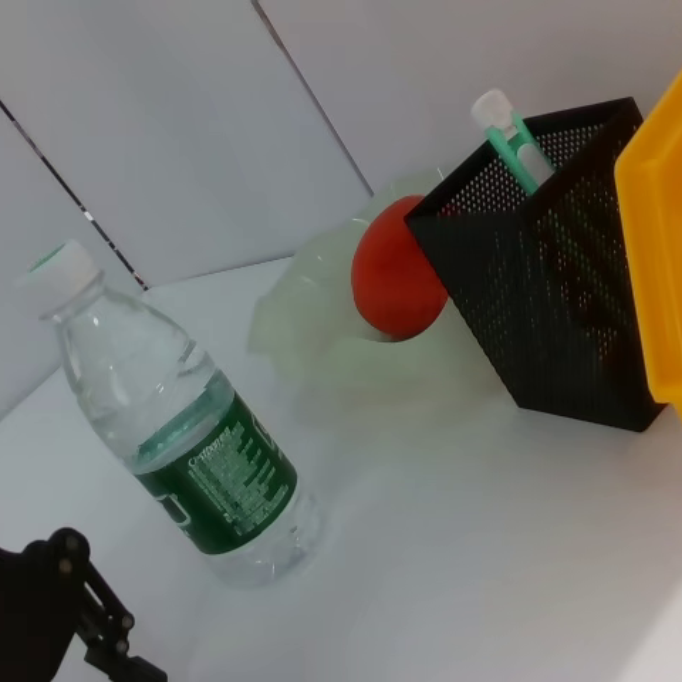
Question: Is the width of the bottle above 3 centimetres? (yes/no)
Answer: Yes

